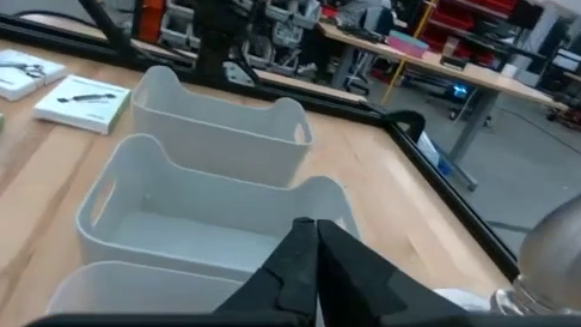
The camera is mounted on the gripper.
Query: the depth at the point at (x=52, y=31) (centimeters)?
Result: Close to 62.9 centimeters.
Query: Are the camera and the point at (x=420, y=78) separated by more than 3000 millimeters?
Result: yes
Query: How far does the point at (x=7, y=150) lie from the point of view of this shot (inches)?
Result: Approximately 14.5 inches.
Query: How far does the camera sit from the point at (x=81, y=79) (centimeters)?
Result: Estimated at 52.0 centimeters.
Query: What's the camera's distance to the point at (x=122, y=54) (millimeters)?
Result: Roughly 639 millimeters from the viewpoint.
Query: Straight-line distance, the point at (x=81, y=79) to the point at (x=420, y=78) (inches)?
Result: About 160.6 inches, straight-line.
